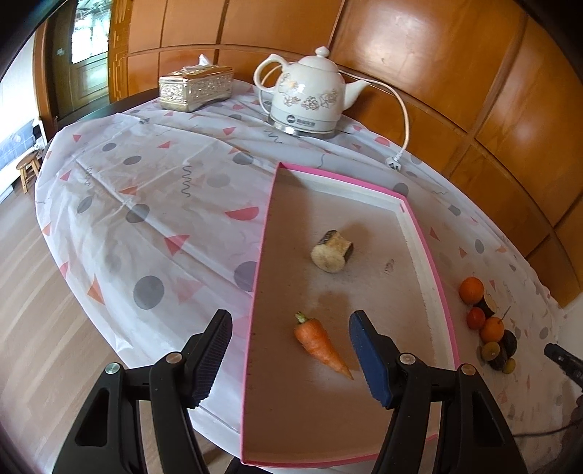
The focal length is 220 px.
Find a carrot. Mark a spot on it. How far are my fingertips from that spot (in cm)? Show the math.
Where the fingertips would meet: at (289, 312), depth ≈ 13.1 cm
Carrot: at (310, 333), depth ≈ 15.7 cm
Ahead = object depth - fingertip depth = 15.7 - 13.1 = 2.6 cm
Right of the fingertips ≈ 1.6 cm
Down from the fingertips ≈ 2.3 cm
Total distance = √(ahead² + right² + down²) = √(2.6² + 1.6² + 2.3²) = 3.8 cm
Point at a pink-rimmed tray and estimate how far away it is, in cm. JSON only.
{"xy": [306, 415], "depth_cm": 13.0}
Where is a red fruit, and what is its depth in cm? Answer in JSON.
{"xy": [476, 318], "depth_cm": 20.5}
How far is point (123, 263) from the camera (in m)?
0.167
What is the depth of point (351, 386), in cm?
14.8
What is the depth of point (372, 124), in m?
0.445
